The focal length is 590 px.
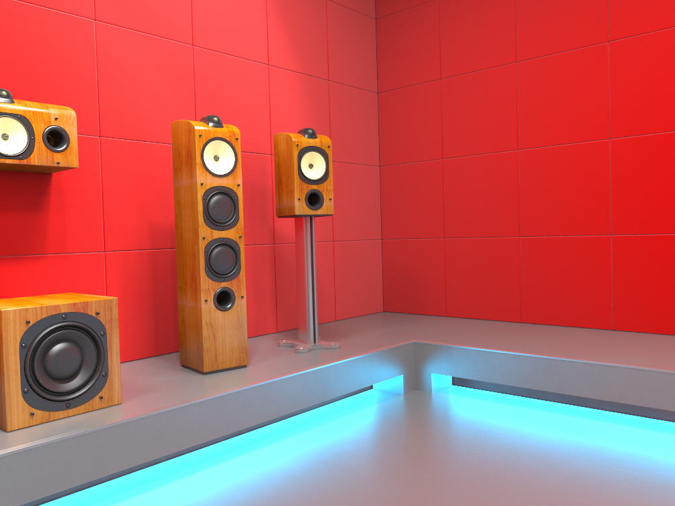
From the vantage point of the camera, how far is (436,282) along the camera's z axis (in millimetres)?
3811

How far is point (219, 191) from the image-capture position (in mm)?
2402

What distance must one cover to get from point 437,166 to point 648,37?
4.38 feet

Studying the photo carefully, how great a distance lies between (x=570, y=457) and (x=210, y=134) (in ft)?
5.92

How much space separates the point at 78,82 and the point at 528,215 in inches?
94.8

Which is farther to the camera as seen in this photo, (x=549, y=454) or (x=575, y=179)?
(x=575, y=179)

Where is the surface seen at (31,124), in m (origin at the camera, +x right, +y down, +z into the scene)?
(-1.11, -0.47, 2.15)

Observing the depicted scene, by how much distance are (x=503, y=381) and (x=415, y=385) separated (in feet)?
1.59

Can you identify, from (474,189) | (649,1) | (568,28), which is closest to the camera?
(649,1)

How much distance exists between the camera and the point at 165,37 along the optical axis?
9.25 feet

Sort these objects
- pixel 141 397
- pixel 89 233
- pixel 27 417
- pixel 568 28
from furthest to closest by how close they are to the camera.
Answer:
1. pixel 568 28
2. pixel 89 233
3. pixel 141 397
4. pixel 27 417

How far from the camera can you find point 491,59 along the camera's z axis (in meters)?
3.49

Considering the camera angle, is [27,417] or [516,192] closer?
[27,417]

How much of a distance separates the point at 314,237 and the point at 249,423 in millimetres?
985

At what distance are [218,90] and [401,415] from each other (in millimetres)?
1843

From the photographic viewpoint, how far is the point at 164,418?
6.29 ft

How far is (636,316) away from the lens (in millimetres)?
3035

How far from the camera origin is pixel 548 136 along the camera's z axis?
3293mm

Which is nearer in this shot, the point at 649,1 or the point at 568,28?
the point at 649,1

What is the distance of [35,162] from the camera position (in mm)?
2153

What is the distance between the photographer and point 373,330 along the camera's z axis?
3.34 meters

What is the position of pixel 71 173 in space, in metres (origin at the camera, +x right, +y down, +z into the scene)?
(-1.11, -0.33, 2.48)

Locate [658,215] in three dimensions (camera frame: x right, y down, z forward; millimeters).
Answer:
(1594, -188, 2946)
